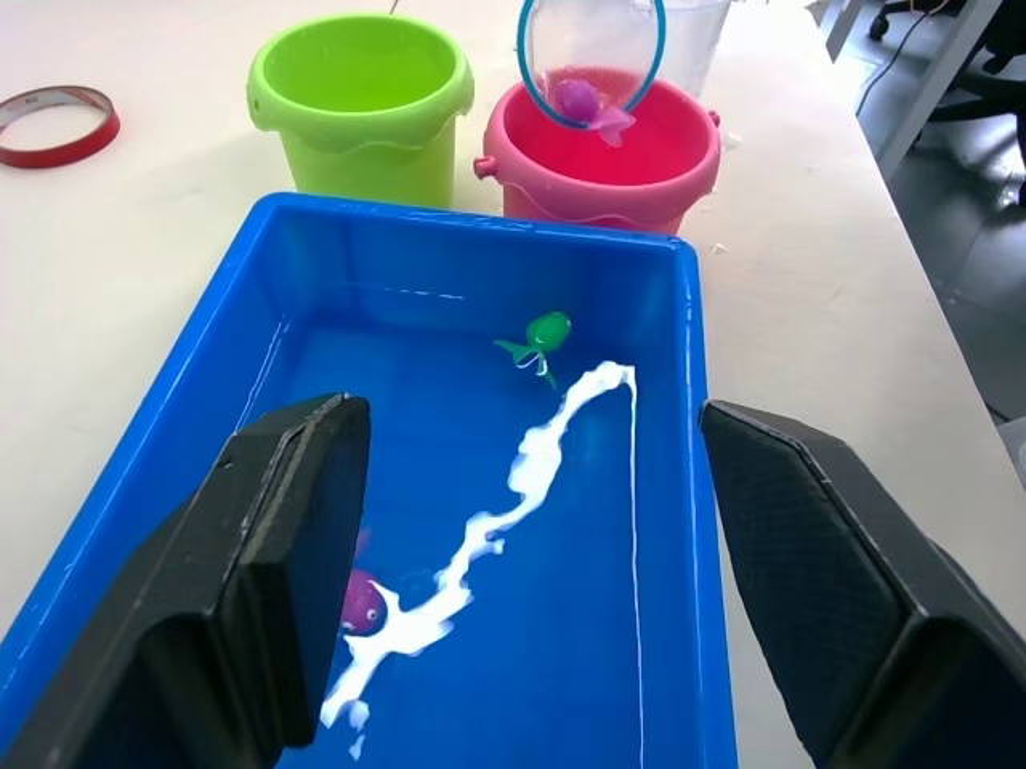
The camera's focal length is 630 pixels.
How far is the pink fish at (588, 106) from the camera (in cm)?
31.9
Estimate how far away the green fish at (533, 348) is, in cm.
29.5
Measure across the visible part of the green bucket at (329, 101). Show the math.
True size: about 9.7 cm
Edge pixels: (248, 92), (455, 116)
Size in the image = sqrt((455 - 248)^2 + (116 - 92)^2) = 208 px
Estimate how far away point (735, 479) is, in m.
0.086
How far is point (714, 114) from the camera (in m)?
0.304
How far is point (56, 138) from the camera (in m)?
0.417
